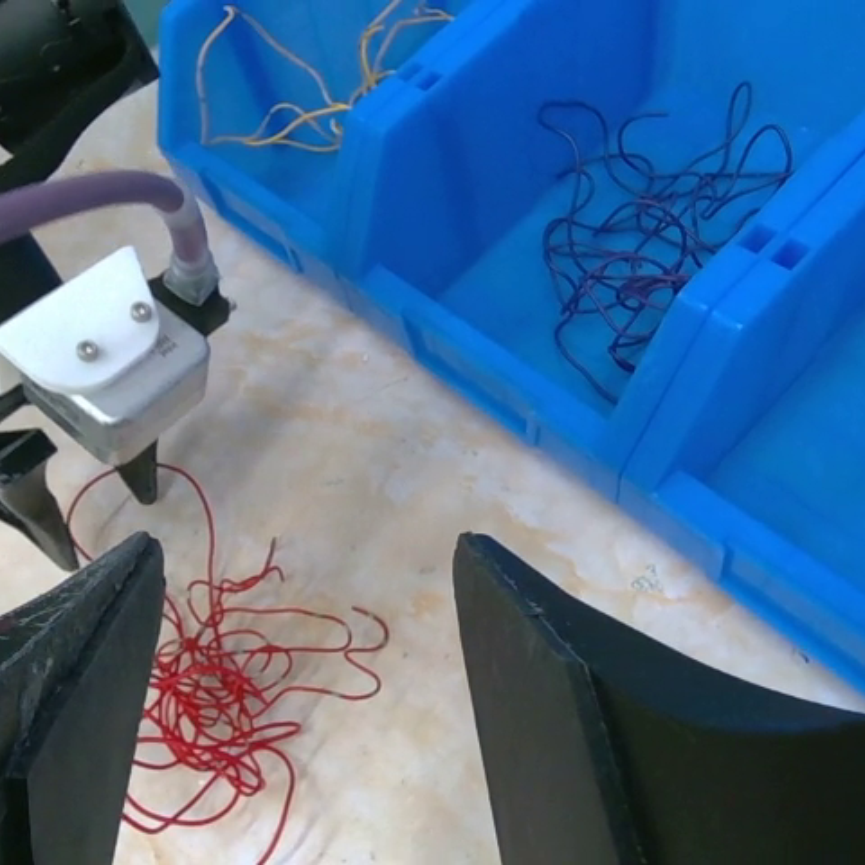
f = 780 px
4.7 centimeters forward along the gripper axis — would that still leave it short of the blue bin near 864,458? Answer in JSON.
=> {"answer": true}
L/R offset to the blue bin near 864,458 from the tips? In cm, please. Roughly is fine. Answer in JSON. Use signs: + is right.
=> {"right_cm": 21}
